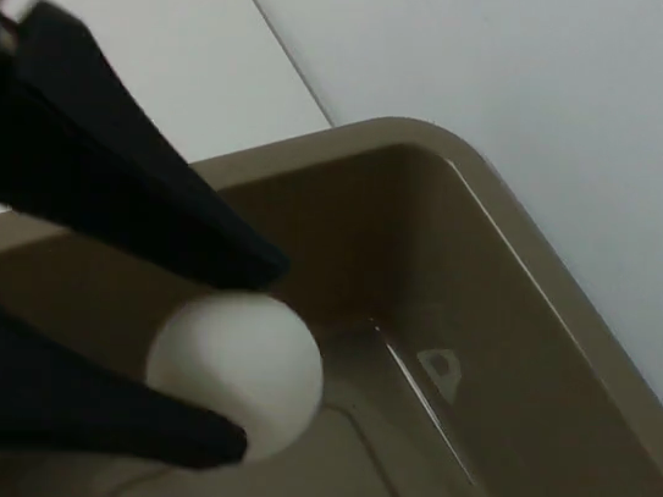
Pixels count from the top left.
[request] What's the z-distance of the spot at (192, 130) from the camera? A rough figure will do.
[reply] The camera is 53 cm from the spot at (192, 130).
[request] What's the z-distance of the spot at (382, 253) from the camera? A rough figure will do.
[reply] The camera is 46 cm from the spot at (382, 253).
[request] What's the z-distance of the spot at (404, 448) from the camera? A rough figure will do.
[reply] The camera is 45 cm from the spot at (404, 448).
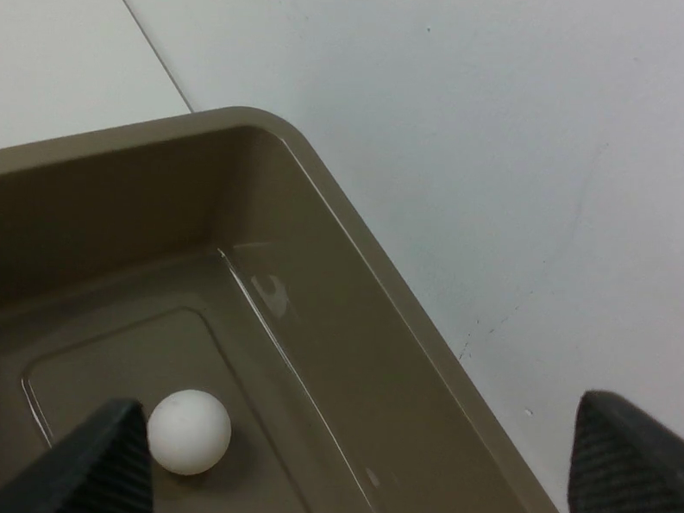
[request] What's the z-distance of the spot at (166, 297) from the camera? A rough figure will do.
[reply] The camera is 45 cm from the spot at (166, 297).
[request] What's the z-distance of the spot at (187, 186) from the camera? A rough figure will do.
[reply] The camera is 43 cm from the spot at (187, 186).
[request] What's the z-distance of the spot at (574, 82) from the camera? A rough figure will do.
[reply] The camera is 28 cm from the spot at (574, 82).
